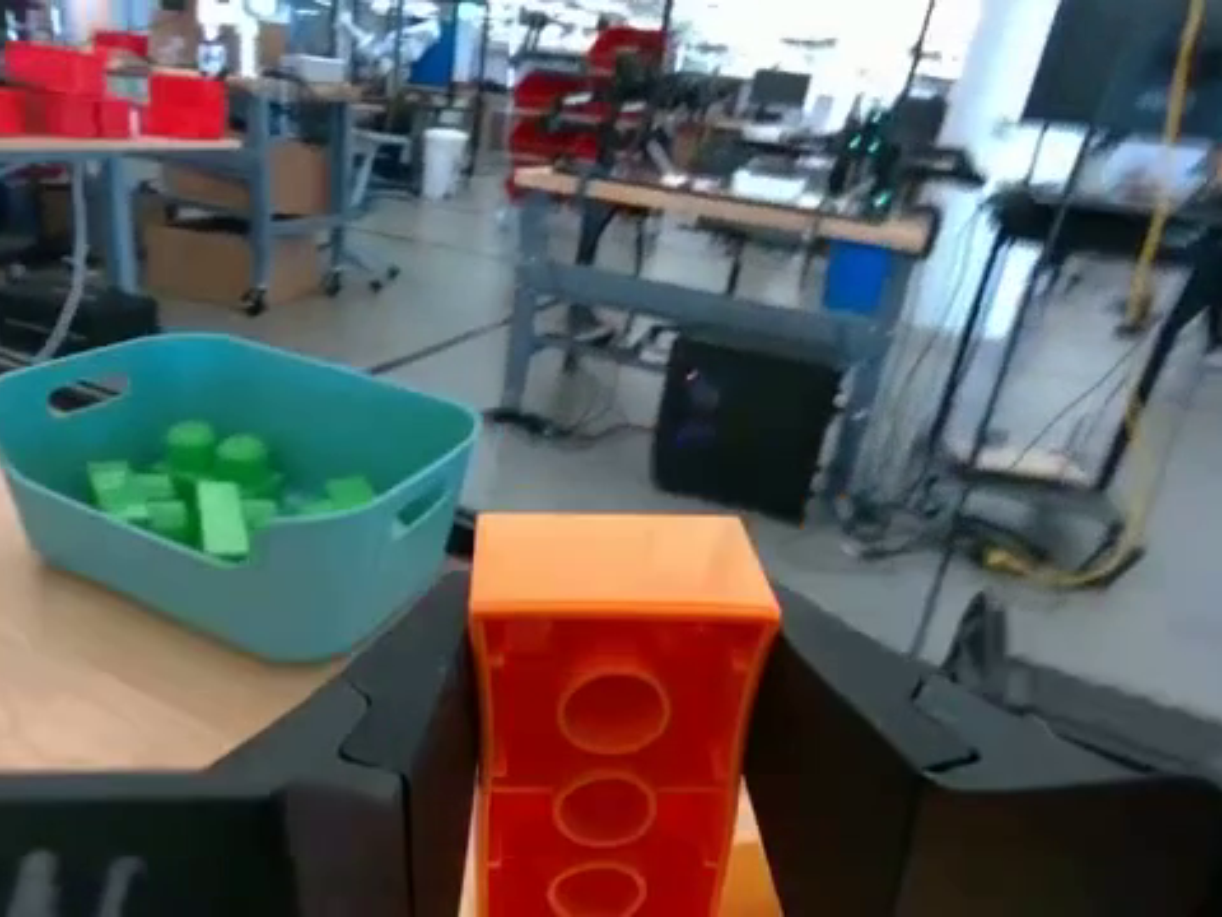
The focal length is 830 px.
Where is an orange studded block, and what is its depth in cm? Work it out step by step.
Pixel: (619, 701)
Endpoints: (479, 714), (749, 714)
Size in pixels = 749 − 479 = 270 px
True size ≈ 2.9 cm
Distance = focal length × true size ÷ size in pixels = 830 × 2.9 ÷ 270 = 8.9 cm
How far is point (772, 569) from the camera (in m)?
2.08
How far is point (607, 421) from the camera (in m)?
2.81
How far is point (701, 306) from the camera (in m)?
2.35
